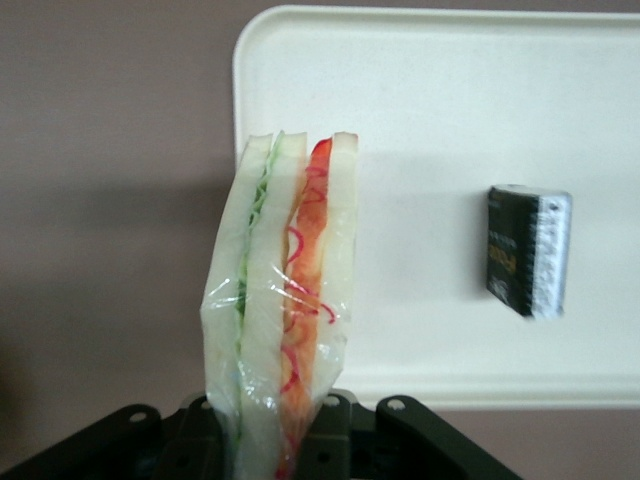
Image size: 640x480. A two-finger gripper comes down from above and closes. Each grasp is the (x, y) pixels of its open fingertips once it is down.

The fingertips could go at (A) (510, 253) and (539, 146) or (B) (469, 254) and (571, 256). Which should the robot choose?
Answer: B

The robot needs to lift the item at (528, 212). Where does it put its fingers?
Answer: [[493, 308], [547, 181]]

